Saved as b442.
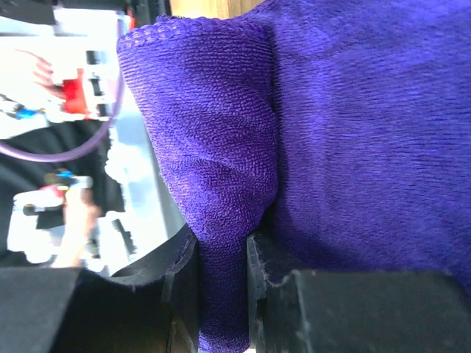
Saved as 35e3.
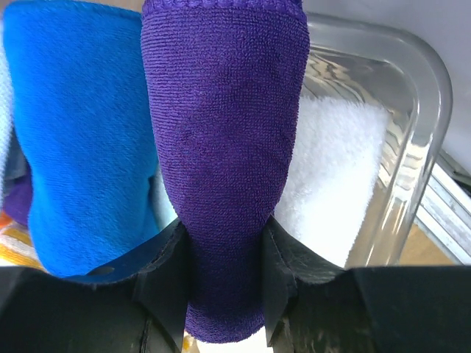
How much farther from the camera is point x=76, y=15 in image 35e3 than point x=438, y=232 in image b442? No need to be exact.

7 cm

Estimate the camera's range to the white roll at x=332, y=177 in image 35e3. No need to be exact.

~16 cm

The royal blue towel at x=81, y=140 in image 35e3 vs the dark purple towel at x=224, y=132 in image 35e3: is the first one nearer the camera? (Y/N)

N

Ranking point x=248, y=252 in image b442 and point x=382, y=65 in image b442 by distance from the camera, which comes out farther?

Point x=248, y=252 in image b442

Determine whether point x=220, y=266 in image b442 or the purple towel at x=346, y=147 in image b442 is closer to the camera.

The purple towel at x=346, y=147 in image b442

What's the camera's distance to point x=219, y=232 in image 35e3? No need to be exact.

~11 cm

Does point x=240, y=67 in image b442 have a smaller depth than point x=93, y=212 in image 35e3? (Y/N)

Y

